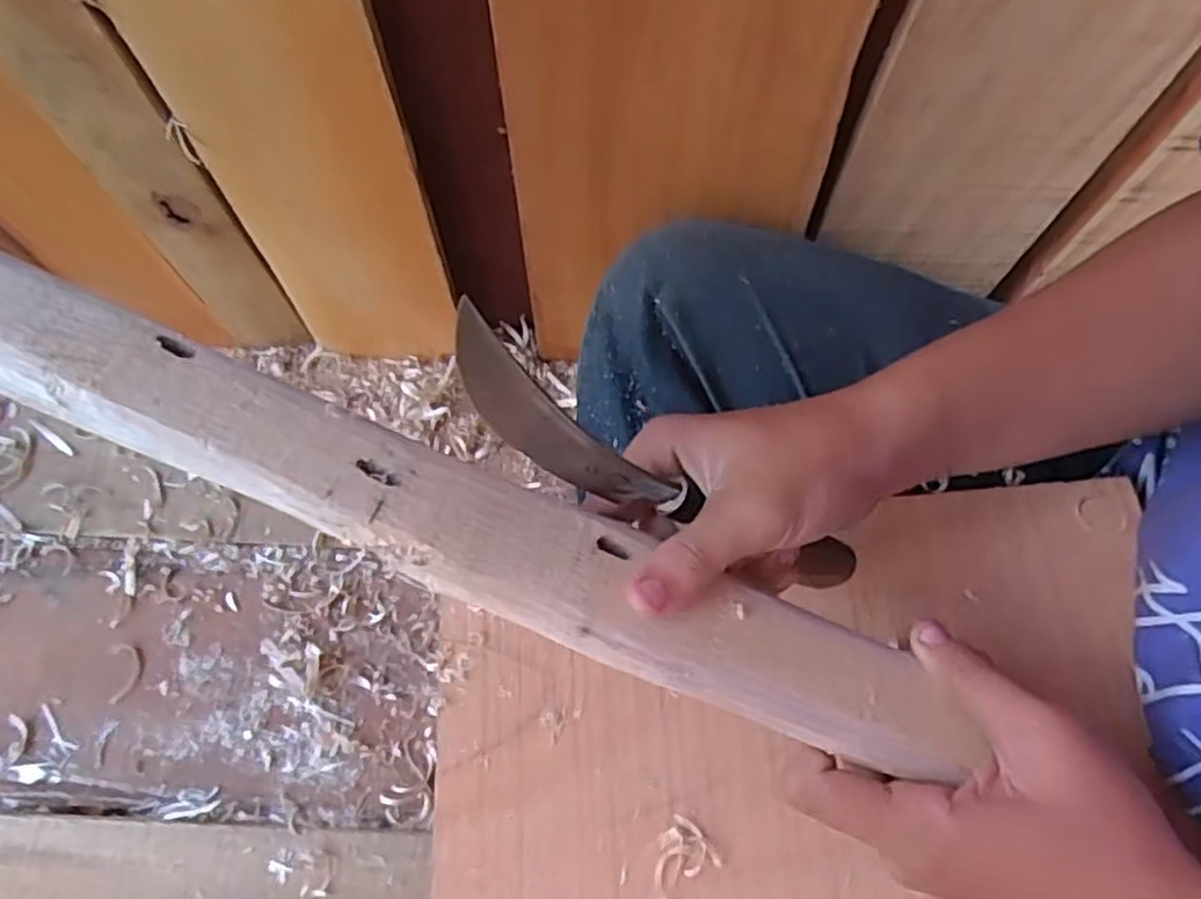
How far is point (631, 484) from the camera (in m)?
0.273
